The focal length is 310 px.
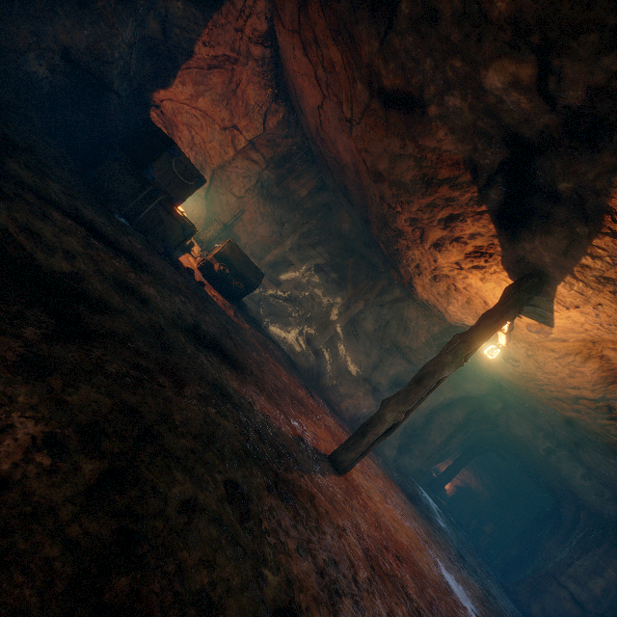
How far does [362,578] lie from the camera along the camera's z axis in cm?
291

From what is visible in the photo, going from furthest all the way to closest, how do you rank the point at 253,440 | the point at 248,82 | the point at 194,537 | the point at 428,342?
1. the point at 428,342
2. the point at 248,82
3. the point at 253,440
4. the point at 194,537

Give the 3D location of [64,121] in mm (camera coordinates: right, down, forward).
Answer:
(-5180, -3954, 6539)

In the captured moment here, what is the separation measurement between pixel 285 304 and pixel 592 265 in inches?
337

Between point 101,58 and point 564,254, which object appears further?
point 101,58

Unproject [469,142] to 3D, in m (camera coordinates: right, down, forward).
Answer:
(2.35, -2.42, 4.48)

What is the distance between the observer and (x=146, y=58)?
7.82 meters

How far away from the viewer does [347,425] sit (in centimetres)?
956

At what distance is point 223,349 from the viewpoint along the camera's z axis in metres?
4.97

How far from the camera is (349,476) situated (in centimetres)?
543

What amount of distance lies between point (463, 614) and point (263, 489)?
473cm

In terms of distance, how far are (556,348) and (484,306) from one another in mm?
1763

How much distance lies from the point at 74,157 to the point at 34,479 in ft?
23.2

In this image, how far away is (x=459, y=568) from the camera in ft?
22.9

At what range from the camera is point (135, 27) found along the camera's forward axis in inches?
256

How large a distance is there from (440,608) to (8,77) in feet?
34.1

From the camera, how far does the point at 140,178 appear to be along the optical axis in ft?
20.3

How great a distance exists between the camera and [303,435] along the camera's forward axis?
5.11 m

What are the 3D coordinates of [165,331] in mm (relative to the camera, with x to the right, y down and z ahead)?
(-1672, 265, 3604)

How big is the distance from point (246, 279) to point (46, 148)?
482 cm

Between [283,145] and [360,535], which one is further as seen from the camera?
[283,145]

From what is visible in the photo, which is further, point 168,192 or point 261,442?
point 168,192

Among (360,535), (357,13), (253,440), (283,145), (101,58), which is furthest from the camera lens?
(283,145)
